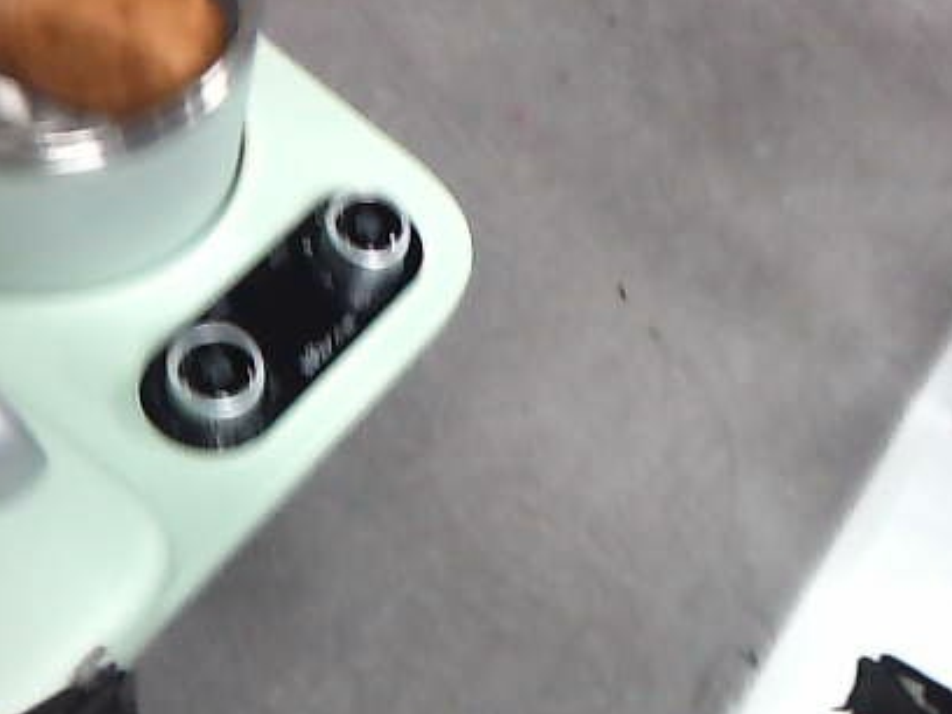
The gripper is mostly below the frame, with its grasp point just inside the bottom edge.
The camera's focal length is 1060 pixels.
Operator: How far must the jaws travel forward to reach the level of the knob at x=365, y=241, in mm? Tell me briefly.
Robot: Something like 300 millimeters.
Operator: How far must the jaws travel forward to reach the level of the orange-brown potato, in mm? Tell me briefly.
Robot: Something like 254 millimeters.
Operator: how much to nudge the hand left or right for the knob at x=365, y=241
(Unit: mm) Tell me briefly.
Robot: 52 millimeters left, more or less.
